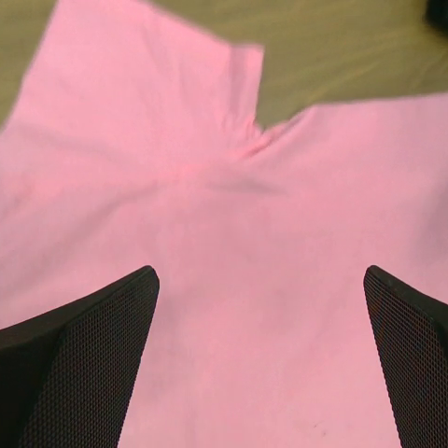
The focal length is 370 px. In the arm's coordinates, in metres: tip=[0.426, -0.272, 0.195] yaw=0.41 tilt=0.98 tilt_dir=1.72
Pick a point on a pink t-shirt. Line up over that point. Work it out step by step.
Pink t-shirt: pixel (132, 161)
Going straight down, the gripper lands at: (194, 261)
Offset right in the picture ≈ -0.052 m
Offset up in the picture ≈ 0.084 m
Picture right, in the arm's axes = (cos(yaw), sin(yaw)) = (cos(0.41), sin(0.41)) = (0.917, 0.399)
Picture up, in the arm's axes = (-sin(yaw), cos(yaw)) = (-0.399, 0.917)
Move = offset right · picture right + offset up · picture up = -0.052 · (0.917, 0.399) + 0.084 · (-0.399, 0.917) = (-0.081, 0.056) m
Target = tip + move = (0.426, -0.272) + (-0.081, 0.056) = (0.345, -0.216) m
Length of the move = √((-0.081)² + 0.056²) = 0.098 m
Already lined up (within 0.02 m)? 0.098 ≥ 0.02, so no
